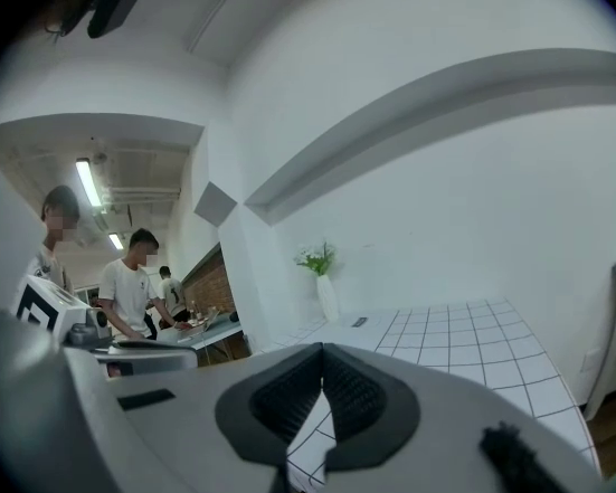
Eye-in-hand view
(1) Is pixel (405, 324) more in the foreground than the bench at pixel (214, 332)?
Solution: Yes
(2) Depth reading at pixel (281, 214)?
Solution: Somewhere near 860 millimetres.
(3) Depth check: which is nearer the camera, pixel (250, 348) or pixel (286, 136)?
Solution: Pixel (286, 136) is nearer.
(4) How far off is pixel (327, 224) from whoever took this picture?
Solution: It's roughly 694 millimetres from the lens.
